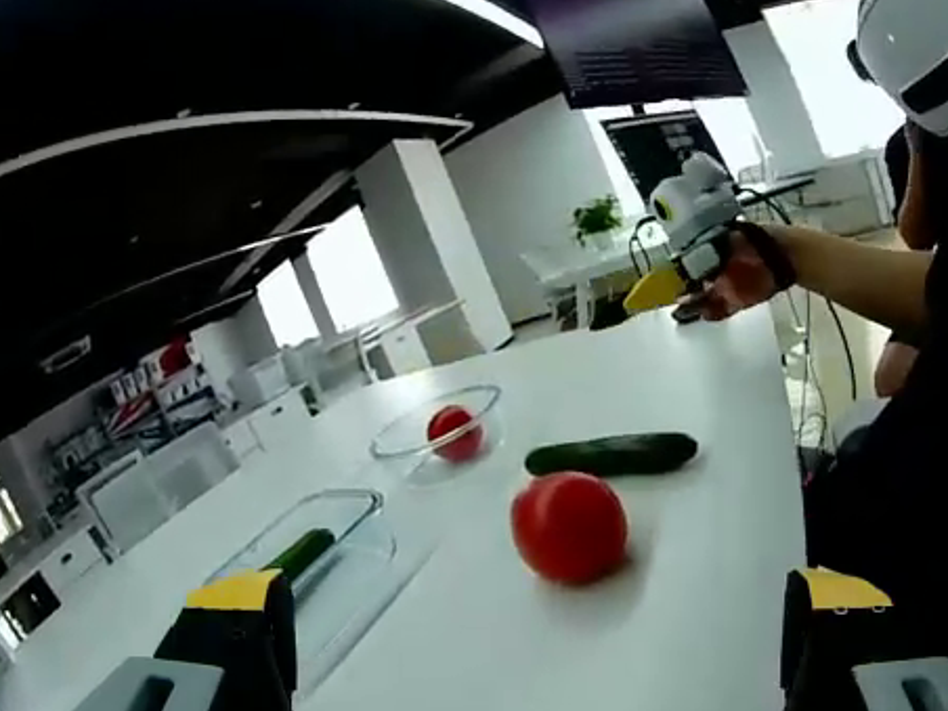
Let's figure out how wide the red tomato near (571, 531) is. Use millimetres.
69 mm
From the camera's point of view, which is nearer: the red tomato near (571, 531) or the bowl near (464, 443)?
The red tomato
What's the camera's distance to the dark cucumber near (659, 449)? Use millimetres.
335 mm
